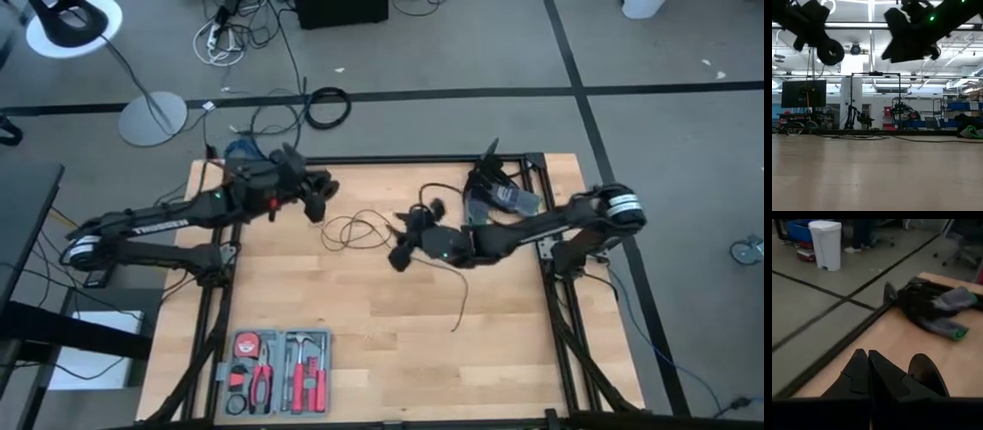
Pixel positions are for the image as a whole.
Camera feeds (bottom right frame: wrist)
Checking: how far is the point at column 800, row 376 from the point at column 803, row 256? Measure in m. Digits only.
3.03
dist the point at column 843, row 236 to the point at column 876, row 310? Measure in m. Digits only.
3.57
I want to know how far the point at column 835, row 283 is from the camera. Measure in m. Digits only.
2.41
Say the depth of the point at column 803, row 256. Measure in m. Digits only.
2.95
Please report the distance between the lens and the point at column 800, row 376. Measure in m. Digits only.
0.38
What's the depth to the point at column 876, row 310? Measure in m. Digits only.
0.58
